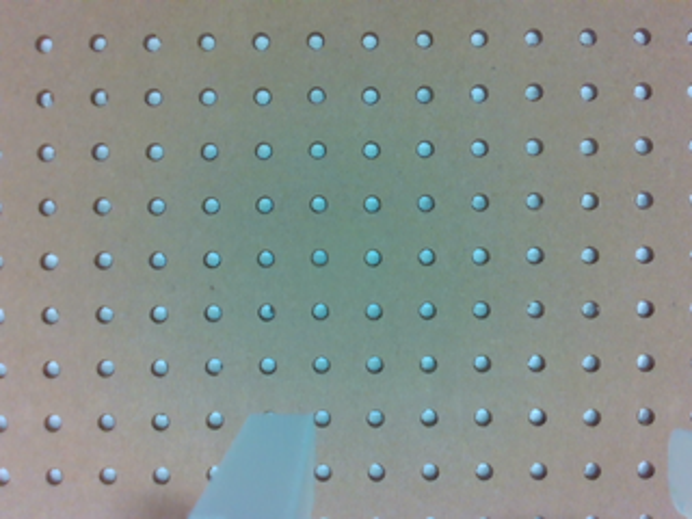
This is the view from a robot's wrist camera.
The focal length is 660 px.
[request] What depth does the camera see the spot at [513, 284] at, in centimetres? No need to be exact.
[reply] 30cm
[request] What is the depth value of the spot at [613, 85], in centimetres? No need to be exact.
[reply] 30cm
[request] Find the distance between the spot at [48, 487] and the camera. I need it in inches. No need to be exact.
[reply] 12in
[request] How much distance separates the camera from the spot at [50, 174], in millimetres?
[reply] 303mm
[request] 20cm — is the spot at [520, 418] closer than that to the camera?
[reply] Nope
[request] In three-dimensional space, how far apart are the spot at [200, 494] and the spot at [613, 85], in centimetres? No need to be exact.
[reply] 26cm
